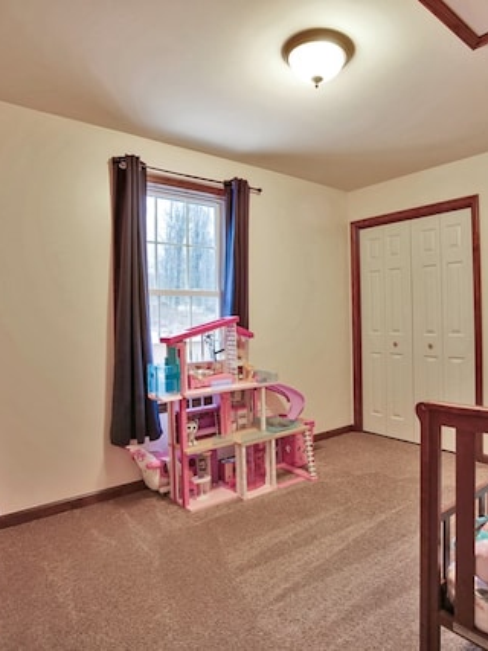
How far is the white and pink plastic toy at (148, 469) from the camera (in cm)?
273.1
